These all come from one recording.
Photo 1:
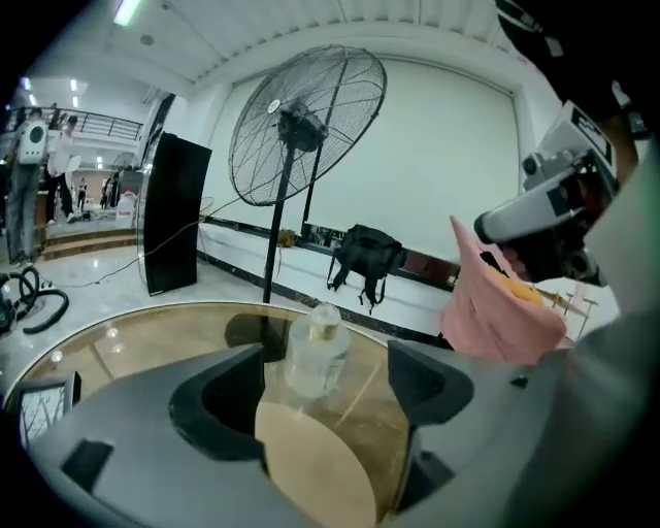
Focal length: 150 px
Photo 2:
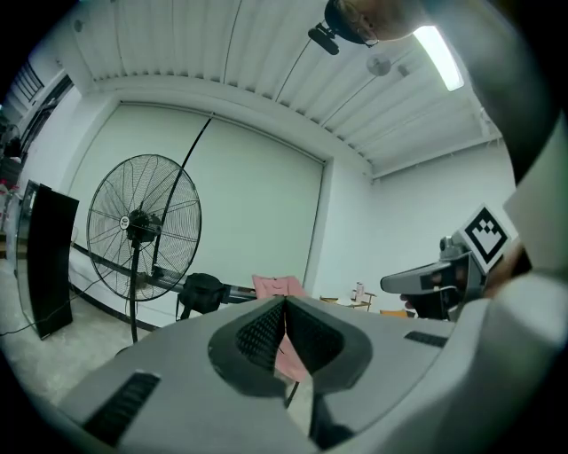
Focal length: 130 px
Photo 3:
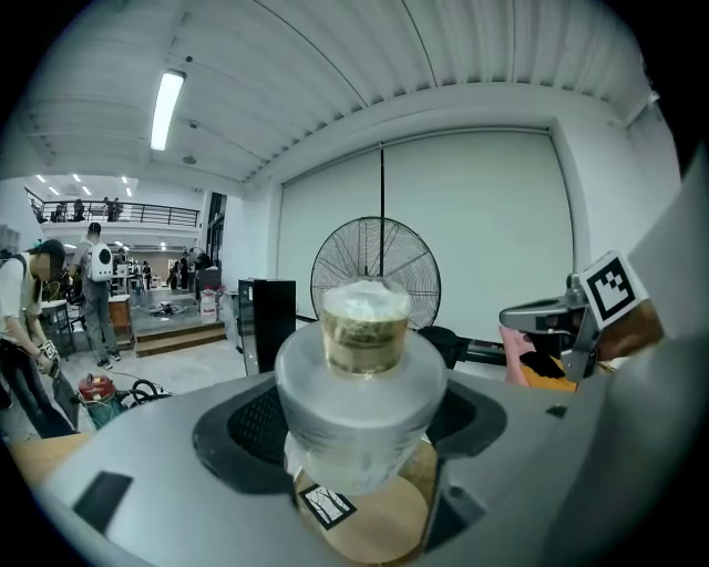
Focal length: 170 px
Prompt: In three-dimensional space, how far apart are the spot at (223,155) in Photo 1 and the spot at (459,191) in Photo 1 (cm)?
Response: 263.1 centimetres

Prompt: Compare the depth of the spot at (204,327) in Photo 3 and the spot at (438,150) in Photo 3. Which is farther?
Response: the spot at (204,327) in Photo 3

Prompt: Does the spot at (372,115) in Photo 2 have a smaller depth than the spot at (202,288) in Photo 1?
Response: no

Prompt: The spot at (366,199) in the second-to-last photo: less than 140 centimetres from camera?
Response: no

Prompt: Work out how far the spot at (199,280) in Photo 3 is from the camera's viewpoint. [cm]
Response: 276.2 centimetres

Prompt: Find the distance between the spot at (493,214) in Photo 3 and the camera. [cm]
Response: 113.7 centimetres

